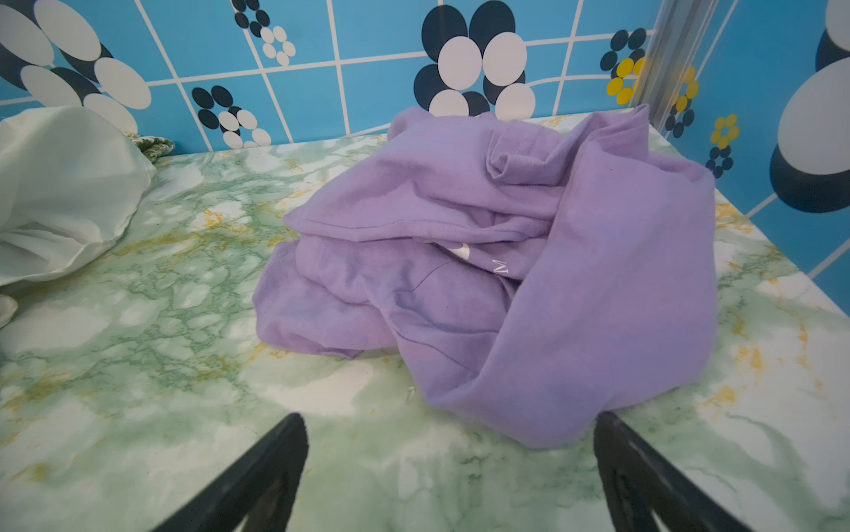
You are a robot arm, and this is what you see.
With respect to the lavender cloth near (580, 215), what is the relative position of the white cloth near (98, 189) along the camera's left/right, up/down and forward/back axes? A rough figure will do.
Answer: 41 cm left, 4 cm up, 12 cm forward.
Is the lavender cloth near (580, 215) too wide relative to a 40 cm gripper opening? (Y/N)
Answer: N.
